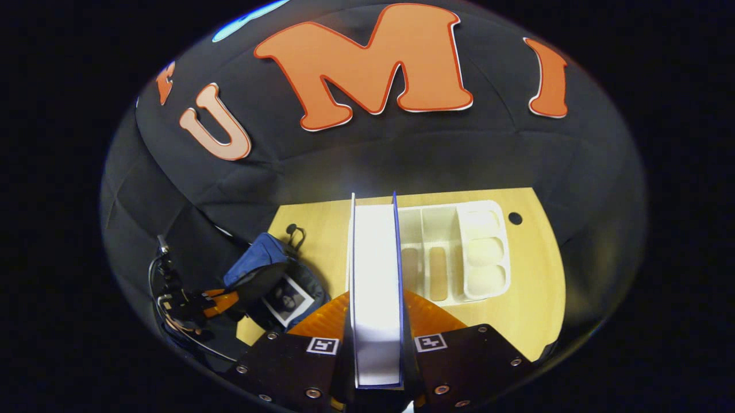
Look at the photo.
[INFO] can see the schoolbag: Yes
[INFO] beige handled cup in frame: No
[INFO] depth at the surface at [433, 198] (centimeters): 61.8
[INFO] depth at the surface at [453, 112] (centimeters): 28.7
